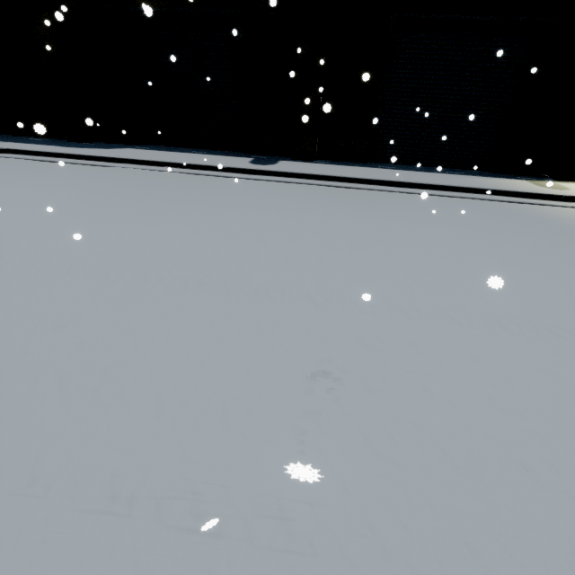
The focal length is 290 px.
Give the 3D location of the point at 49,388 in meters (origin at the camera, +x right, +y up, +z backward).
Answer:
(-2.28, -0.97, -2.76)

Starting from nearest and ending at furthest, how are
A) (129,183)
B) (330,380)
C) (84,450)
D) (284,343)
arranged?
(84,450) < (330,380) < (284,343) < (129,183)

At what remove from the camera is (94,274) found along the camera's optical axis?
14.6ft

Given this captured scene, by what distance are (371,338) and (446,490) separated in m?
1.66

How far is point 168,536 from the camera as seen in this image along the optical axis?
6.20 feet

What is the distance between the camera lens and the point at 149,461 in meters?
2.26

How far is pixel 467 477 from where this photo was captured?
2.29 m

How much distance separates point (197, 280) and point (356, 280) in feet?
8.24

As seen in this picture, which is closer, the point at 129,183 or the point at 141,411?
the point at 141,411

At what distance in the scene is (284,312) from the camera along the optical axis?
3.90 meters

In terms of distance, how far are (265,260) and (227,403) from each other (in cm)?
285

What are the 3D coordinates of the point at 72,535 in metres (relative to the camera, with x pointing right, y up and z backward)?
(-1.41, -1.62, -1.88)

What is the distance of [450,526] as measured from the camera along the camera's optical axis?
2012 millimetres

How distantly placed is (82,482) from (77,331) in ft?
6.11

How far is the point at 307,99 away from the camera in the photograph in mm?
7746

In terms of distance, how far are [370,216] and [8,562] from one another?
7.56m

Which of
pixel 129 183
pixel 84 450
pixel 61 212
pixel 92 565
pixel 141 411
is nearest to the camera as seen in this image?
pixel 92 565

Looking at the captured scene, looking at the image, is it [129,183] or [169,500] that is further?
[129,183]

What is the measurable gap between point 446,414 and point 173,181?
940 centimetres

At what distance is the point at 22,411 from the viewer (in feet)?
8.41

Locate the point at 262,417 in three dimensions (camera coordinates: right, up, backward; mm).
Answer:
(-225, -1184, -2621)

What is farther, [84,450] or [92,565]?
[84,450]

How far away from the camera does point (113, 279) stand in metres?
4.36
